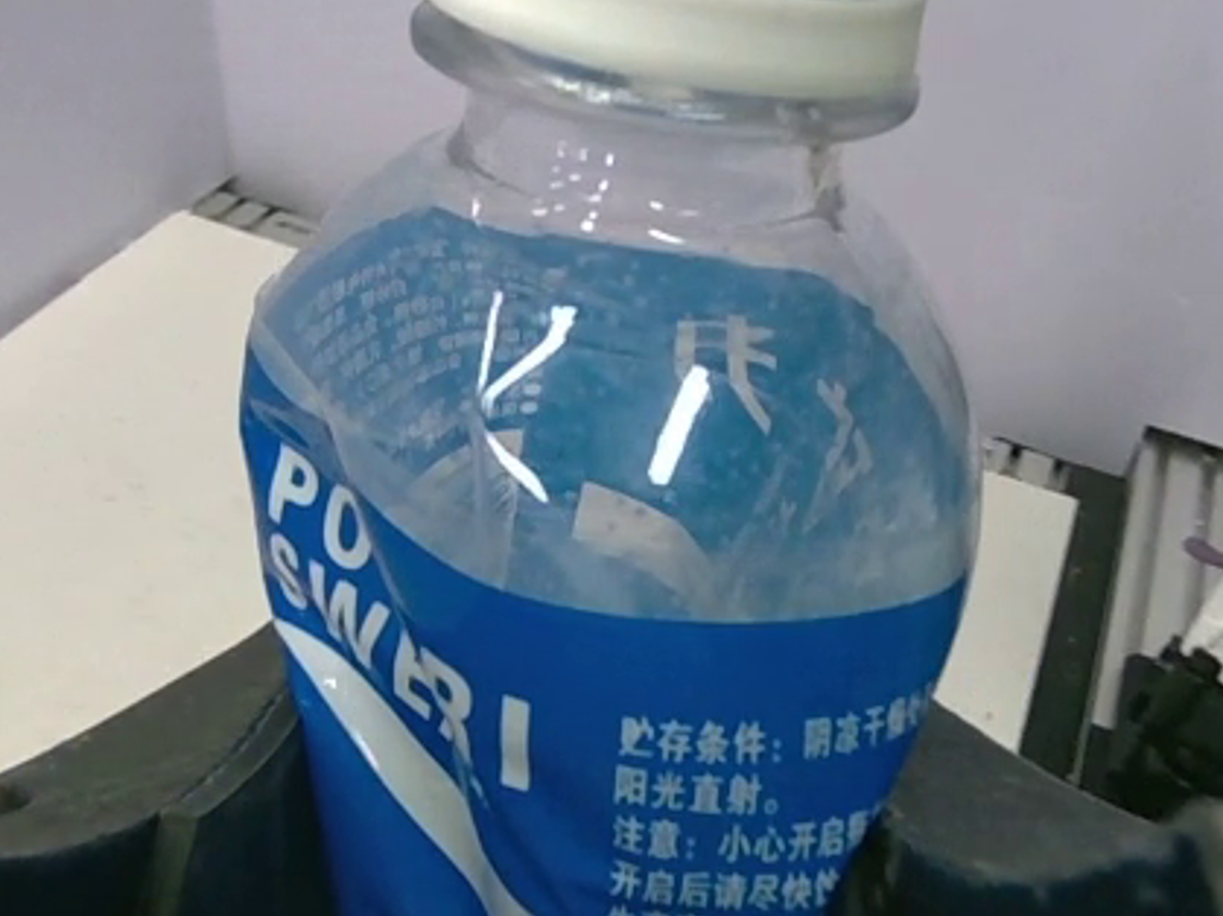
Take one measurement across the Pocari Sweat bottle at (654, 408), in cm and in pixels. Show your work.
True span ≈ 4.7 cm
Edge pixels: (243, 408), (964, 408)
Span in pixels = 964 - 243 = 721 px
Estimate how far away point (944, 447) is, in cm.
8.0
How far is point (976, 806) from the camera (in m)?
0.07
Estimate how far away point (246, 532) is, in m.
0.74
